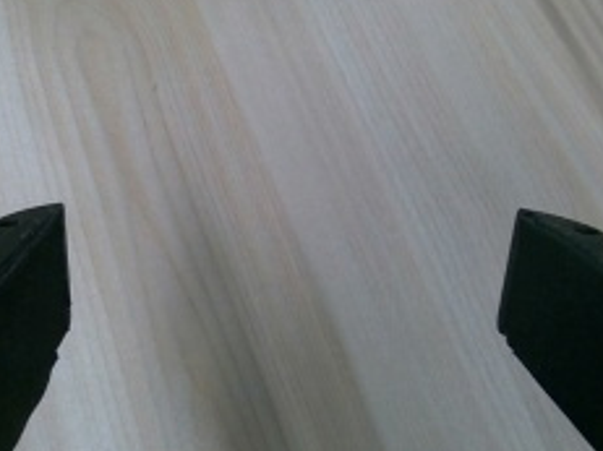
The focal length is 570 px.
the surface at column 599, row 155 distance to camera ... 17 cm
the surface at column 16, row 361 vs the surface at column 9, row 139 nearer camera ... The surface at column 16, row 361
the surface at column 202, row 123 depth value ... 16 cm
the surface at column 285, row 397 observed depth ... 15 cm
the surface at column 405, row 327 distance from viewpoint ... 16 cm
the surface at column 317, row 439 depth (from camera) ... 15 cm
